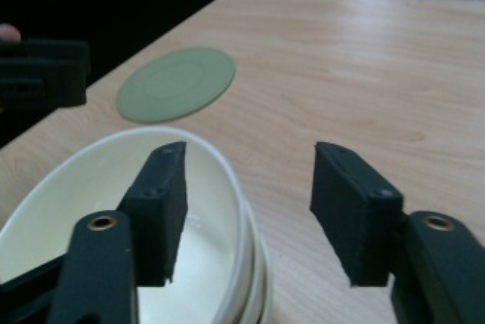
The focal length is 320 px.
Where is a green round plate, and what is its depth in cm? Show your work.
Pixel: (182, 80)
Edge pixels: (117, 108), (232, 62)
Size in the image = √((232 − 117)² + (108 − 62)²) = 124 px
Actual size ≈ 15.7 cm
Distance = focal length × actual size / size in the image = 320 × 15.7 / 124 = 40.5 cm
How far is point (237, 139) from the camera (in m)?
0.313
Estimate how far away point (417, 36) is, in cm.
35.9
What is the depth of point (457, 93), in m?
0.285
